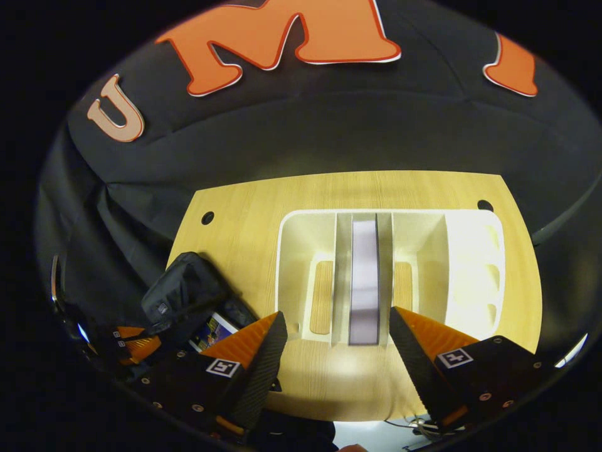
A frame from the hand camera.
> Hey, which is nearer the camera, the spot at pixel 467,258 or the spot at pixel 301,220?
The spot at pixel 467,258
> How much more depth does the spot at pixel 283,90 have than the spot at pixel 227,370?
20.8cm
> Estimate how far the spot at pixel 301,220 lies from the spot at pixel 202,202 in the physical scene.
54.5cm
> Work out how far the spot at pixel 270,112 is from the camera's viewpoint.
32.9cm
